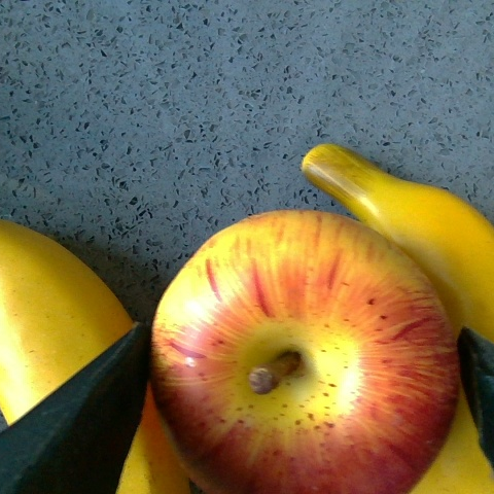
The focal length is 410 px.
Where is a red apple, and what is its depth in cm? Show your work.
Location: (298, 298)
Opposite edges: (152, 352), (456, 352)
Span in pixels = 456 - 152 = 304 px
Actual span ≈ 6.4 cm
Distance = focal length × actual span / span in pixels = 410 × 6.4 / 304 = 8.6 cm
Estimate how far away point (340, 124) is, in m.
0.157
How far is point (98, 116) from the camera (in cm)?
15.0
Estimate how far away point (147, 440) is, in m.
0.104
